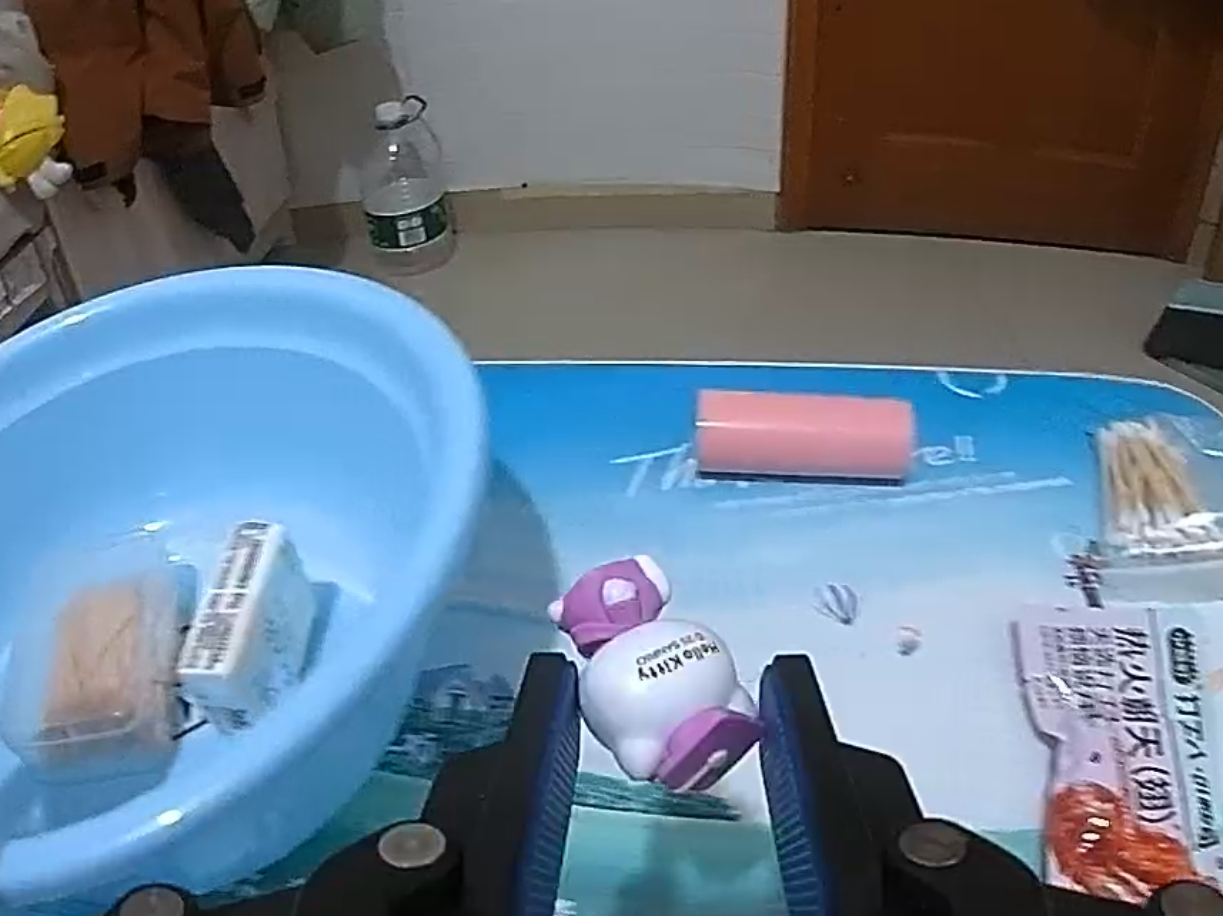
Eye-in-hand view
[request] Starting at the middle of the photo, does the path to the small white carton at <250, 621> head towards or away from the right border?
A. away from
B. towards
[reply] A
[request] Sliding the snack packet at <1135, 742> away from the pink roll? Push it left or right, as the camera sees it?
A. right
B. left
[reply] A
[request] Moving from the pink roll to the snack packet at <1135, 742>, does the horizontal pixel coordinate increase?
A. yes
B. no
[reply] A
